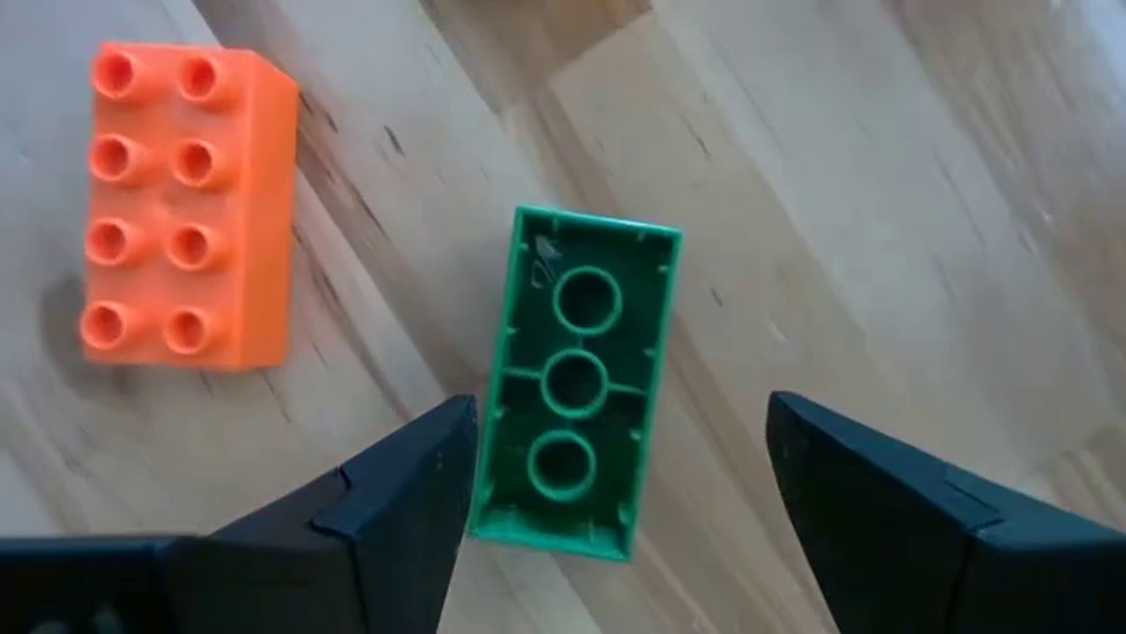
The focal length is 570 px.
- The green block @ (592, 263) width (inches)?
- roughly 1.2 in
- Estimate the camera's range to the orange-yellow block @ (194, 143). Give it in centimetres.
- roughly 10.8 cm
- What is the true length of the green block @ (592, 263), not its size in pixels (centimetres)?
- roughly 6.4 cm
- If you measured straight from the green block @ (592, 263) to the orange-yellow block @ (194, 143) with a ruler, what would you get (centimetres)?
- roughly 8.0 cm
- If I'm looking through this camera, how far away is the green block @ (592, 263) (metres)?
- roughly 0.113 m
